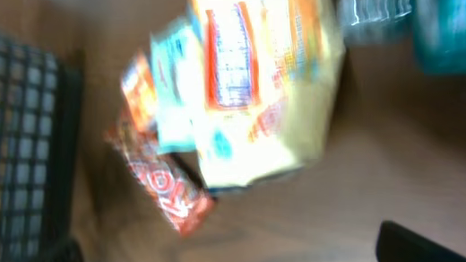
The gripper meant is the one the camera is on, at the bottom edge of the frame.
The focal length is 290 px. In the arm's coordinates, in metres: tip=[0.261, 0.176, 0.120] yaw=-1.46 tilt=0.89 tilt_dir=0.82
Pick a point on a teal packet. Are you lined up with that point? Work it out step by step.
Teal packet: pixel (174, 41)
Spot straight below the gripper: (344, 228)
Offset right in the image ≈ -0.135 m
Offset up in the image ≈ 0.171 m
Image right, in the arm's axes = (cos(yaw), sin(yaw)) = (cos(-1.46), sin(-1.46)) = (0.111, -0.994)
Image up, in the arm's axes = (-sin(yaw), cos(yaw)) = (0.994, 0.111)
Move = offset right · image right + offset up · image up = -0.135 · (0.111, -0.994) + 0.171 · (0.994, 0.111) = (0.155, 0.153) m
Goal = tip + move = (0.261, 0.176) + (0.155, 0.153) = (0.416, 0.329) m
Length of the move = √(0.155² + 0.153²) = 0.218 m
Lined up (within 0.02 m)? 0.218 ≥ 0.02, so no
